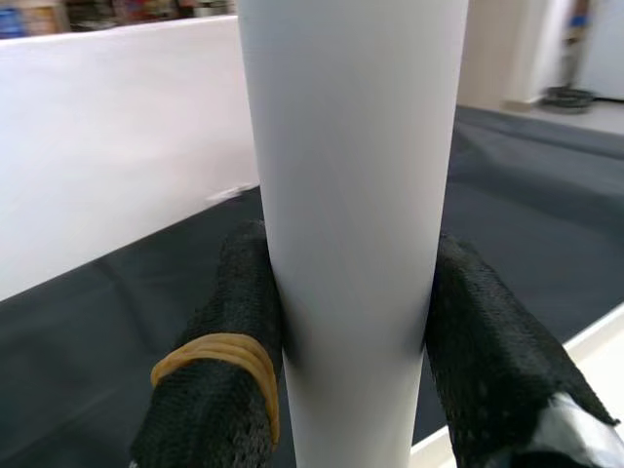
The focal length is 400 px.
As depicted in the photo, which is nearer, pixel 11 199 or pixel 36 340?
pixel 36 340

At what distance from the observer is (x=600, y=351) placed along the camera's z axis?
0.27m

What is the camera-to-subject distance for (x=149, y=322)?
314 mm

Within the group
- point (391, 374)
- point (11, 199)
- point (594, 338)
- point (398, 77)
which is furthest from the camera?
point (11, 199)

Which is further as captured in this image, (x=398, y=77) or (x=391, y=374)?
(x=391, y=374)

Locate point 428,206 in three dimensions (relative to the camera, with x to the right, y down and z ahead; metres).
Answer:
(0.018, -0.003, 0.066)

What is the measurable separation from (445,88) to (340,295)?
37mm

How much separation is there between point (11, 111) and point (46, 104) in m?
0.04

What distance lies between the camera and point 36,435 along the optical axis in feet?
0.78

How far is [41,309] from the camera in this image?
0.33 m

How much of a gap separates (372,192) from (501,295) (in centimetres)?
2.9

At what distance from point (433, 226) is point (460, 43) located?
29 mm

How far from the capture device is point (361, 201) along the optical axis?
0.199 feet

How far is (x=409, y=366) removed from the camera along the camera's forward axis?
8.1 cm

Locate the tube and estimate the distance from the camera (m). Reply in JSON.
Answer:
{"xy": [351, 194], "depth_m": 0.060}

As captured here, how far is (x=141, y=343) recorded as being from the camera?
29.5cm

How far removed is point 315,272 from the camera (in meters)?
0.07

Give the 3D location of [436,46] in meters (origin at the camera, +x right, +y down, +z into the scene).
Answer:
(0.017, -0.026, 0.056)
